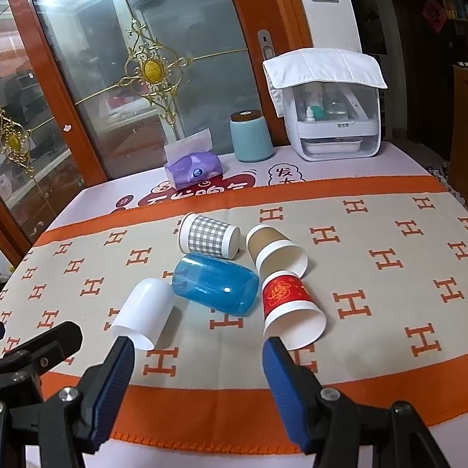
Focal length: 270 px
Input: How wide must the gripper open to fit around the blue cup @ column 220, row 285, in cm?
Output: That'd be about 6.5 cm.
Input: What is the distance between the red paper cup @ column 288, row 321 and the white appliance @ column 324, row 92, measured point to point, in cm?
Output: Estimated: 57.5 cm.
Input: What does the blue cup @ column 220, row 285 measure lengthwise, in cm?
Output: It's 11.5 cm long.
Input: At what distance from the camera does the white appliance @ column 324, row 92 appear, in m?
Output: Roughly 0.492 m.
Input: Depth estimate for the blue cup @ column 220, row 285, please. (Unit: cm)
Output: Its depth is about 33.5 cm.
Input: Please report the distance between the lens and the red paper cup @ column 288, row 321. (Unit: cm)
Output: I'd estimate 28.9 cm.
